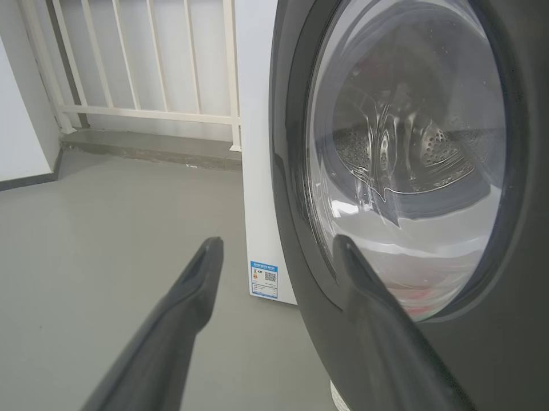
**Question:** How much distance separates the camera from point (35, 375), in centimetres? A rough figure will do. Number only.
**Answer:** 46

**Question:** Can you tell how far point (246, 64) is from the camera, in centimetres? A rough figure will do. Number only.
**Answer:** 44

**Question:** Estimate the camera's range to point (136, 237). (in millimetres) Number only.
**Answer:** 802

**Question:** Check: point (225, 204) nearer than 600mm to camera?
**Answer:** no

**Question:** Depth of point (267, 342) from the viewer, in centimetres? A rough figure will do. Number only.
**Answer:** 56

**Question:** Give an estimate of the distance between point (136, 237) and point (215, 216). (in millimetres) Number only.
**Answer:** 245

